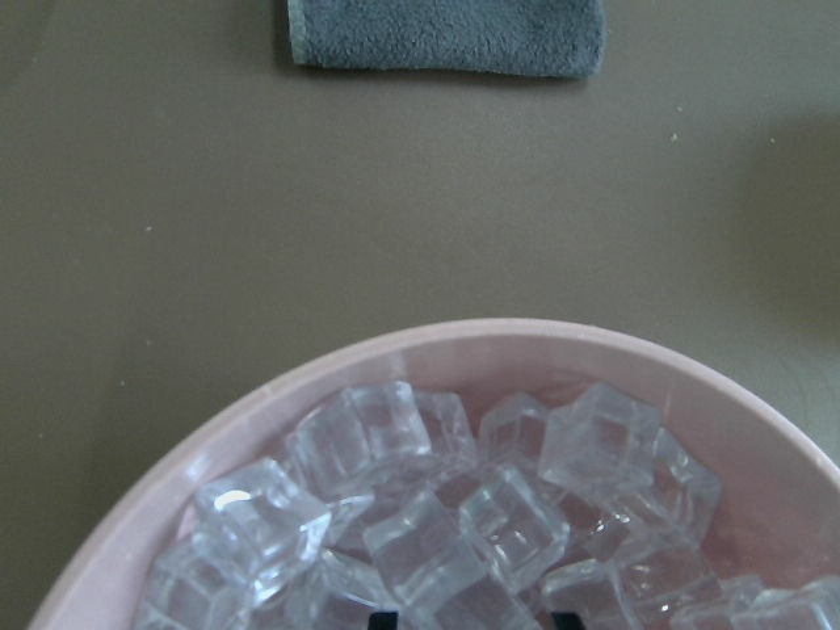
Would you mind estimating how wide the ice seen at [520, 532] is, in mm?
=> 22 millimetres
